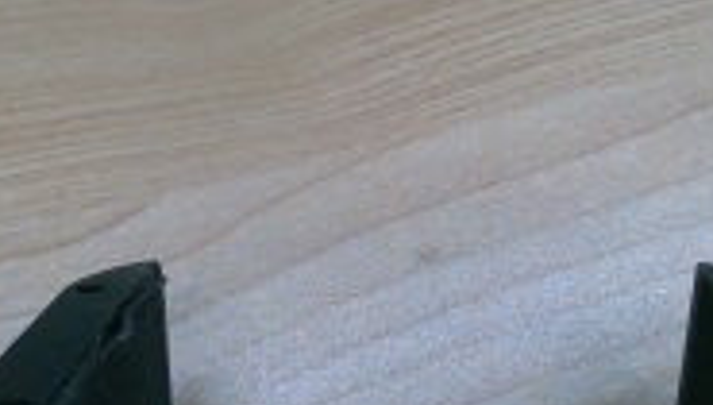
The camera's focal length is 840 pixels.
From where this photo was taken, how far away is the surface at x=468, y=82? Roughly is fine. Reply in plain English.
Roughly 5 inches.
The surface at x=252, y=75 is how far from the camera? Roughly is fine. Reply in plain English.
Its depth is about 5 inches.
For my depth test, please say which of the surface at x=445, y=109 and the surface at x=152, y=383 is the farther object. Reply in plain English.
Farther: the surface at x=445, y=109
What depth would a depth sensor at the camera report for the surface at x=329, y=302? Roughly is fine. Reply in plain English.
The depth is 5 inches.
